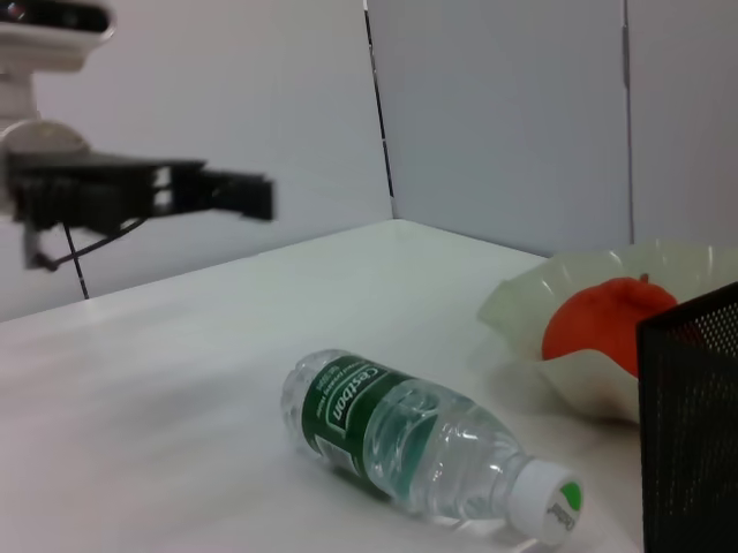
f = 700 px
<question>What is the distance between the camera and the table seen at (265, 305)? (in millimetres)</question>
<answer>685 millimetres.</answer>
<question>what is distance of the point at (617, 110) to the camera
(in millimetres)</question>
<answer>The camera is 576 millimetres from the point at (617, 110).</answer>
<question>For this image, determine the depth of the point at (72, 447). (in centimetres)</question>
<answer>Roughly 46.6 centimetres from the viewpoint.</answer>
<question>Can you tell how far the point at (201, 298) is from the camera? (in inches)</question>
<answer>It's roughly 28.9 inches from the lens.</answer>
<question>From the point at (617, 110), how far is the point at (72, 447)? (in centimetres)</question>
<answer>The distance is about 48.2 centimetres.</answer>
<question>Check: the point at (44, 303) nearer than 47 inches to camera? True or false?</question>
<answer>true</answer>
